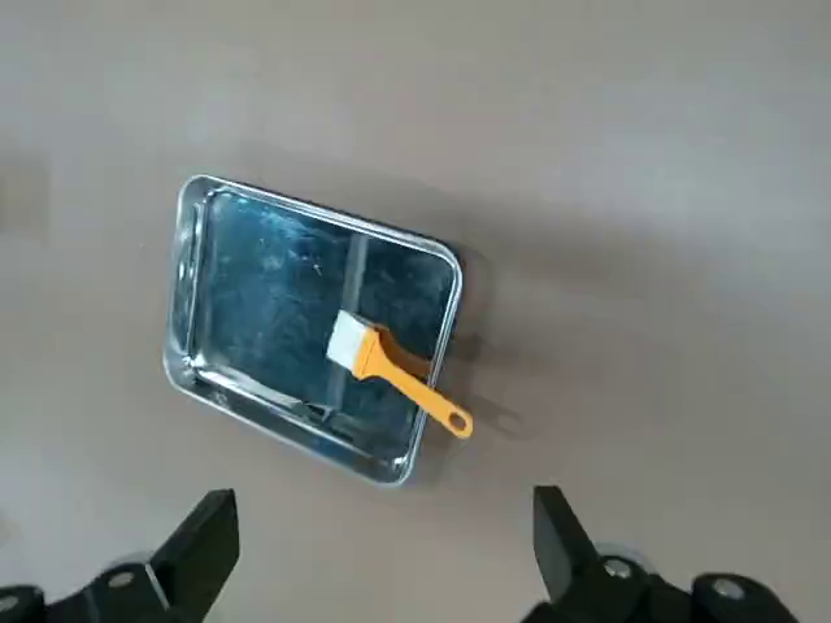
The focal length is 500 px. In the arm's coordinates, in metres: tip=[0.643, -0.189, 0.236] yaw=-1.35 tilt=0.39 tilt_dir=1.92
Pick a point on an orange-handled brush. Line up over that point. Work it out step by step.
Orange-handled brush: at (356, 349)
Going straight down, the gripper lands at: (525, 339)
Error right in the image ≈ -0.135 m
Error up in the image ≈ -0.016 m
Image right, in the arm's axes = (cos(yaw), sin(yaw)) = (cos(-1.35), sin(-1.35)) = (0.219, -0.976)
Image up, in the arm's axes = (-sin(yaw), cos(yaw)) = (0.976, 0.219)
Move = error right * image right + error up * image up = -0.135 * (0.219, -0.976) + (-0.016) * (0.976, 0.219) = (-0.045, 0.128) m
Target = tip + move = (0.643, -0.189) + (-0.045, 0.128) = (0.598, -0.061) m
Distance to move = sqrt((-0.045)^2 + 0.128^2) = 0.136 m
Lined up to begin with (within 0.02 m)? 0.136 >= 0.02, so no
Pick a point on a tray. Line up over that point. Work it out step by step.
Tray: at (269, 265)
Going straight down, the gripper lands at: (525, 339)
Error right in the image ≈ -0.223 m
Error up in the image ≈ 0.050 m
Image right, in the arm's axes = (cos(yaw), sin(yaw)) = (cos(-1.35), sin(-1.35)) = (0.219, -0.976)
Image up, in the arm's axes = (-sin(yaw), cos(yaw)) = (0.976, 0.219)
Move = error right * image right + error up * image up = -0.223 * (0.219, -0.976) + 0.050 * (0.976, 0.219) = (0.000, 0.229) m
Target = tip + move = (0.643, -0.189) + (0.000, 0.229) = (0.643, 0.040) m
Distance to move = sqrt(0.000^2 + 0.229^2) = 0.229 m
Lined up to begin with (within 0.02 m)? 0.229 >= 0.02, so no
